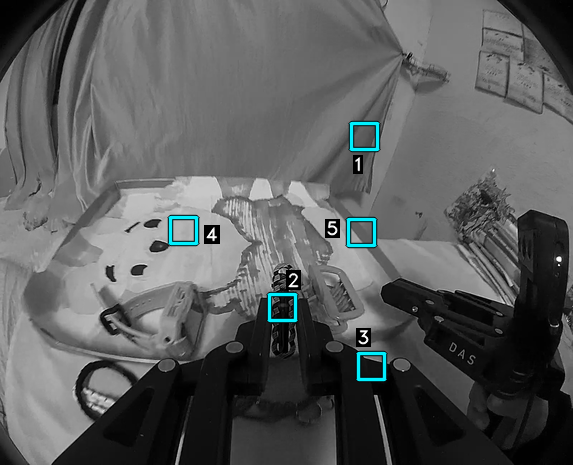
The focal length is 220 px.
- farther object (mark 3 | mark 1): mark 1
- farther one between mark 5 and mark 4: mark 5
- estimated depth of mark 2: 11.8 centimeters
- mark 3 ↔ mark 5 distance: 23.5 centimeters
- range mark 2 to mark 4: 18.2 centimeters
